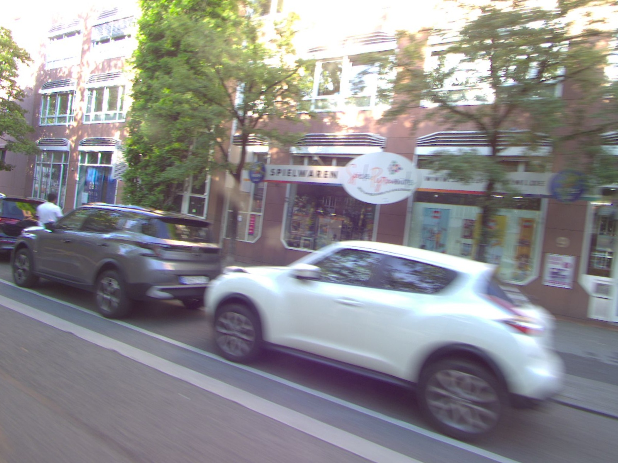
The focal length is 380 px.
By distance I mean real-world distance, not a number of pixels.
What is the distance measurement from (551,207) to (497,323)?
9161 mm

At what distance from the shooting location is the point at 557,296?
10.4 m

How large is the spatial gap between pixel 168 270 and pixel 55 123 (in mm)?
24343

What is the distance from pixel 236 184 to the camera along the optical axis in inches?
508

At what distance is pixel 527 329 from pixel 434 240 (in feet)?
31.2

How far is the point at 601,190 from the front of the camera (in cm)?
886

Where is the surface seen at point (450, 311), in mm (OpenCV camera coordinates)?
(1290, 702, 3402)

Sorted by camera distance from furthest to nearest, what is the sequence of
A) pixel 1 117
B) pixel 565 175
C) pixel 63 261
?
pixel 1 117 → pixel 565 175 → pixel 63 261

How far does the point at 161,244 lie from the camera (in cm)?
552

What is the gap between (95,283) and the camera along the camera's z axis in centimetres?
589

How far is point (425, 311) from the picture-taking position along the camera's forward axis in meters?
3.50

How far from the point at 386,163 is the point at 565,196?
483cm

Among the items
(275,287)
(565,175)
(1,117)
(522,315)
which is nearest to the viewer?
(522,315)

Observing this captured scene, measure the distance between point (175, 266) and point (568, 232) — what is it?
10.3 m

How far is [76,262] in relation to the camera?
243 inches

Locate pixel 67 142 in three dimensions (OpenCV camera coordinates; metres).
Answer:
(-14.50, -5.15, 23.52)

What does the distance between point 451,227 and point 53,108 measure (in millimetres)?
27213

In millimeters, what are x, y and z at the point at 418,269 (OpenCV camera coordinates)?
(1057, 352, 3647)

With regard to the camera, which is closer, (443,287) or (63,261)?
(443,287)

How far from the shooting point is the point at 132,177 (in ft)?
54.5

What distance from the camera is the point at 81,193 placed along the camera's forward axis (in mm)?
23281

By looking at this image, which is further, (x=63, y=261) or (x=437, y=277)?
(x=63, y=261)

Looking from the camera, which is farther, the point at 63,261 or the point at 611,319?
the point at 611,319
